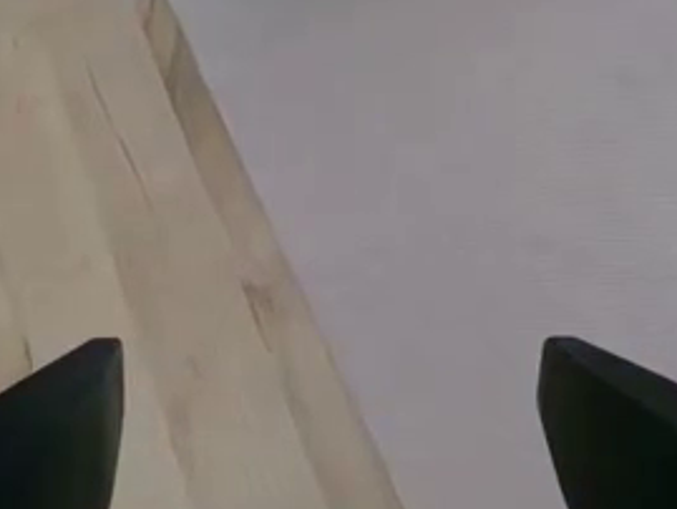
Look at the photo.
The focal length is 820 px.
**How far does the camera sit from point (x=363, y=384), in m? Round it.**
approx. 0.29 m

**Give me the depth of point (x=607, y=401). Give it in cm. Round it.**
approx. 9 cm

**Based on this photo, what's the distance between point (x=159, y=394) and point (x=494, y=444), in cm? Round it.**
approx. 12 cm

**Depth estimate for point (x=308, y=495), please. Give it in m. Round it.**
approx. 0.29 m

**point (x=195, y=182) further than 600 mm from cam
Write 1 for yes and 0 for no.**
0

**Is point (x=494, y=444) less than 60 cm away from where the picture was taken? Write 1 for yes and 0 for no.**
1

